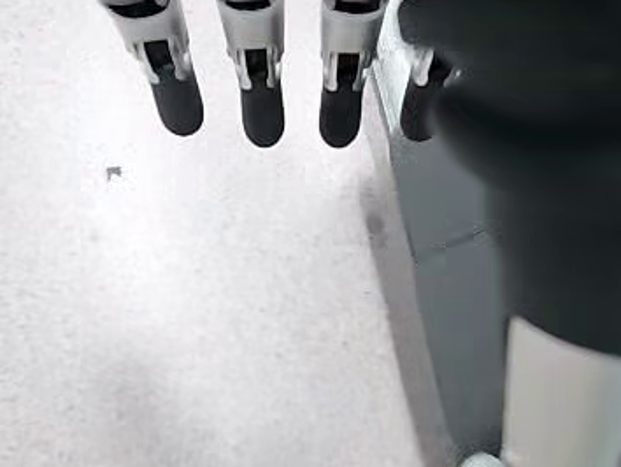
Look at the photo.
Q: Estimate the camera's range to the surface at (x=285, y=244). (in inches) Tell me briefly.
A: The depth is 20.6 in.
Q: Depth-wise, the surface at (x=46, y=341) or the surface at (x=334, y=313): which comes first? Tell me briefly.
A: The surface at (x=46, y=341) is nearer the lens.
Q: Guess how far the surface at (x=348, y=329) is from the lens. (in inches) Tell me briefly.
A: I'd estimate 20.1 in.
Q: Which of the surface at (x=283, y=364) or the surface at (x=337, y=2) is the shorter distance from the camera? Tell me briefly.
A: Going with the surface at (x=337, y=2).
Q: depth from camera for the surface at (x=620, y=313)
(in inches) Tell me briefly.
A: The camera is 2.4 in from the surface at (x=620, y=313).
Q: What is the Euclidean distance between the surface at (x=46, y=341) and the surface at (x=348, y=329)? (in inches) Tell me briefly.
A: It comes to 10.1 in.
